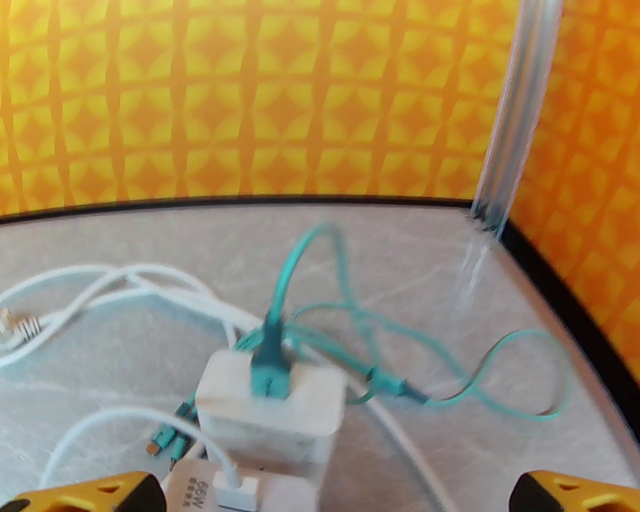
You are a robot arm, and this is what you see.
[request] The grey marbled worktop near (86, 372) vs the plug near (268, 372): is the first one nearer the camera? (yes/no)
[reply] no
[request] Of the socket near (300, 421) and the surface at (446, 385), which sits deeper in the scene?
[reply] the surface at (446, 385)
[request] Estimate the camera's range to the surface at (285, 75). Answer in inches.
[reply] about 15.7in
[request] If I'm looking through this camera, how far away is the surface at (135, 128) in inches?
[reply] about 15.8in
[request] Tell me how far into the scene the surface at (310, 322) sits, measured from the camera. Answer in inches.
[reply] about 11.9in
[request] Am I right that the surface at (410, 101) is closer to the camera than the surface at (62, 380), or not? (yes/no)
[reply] no
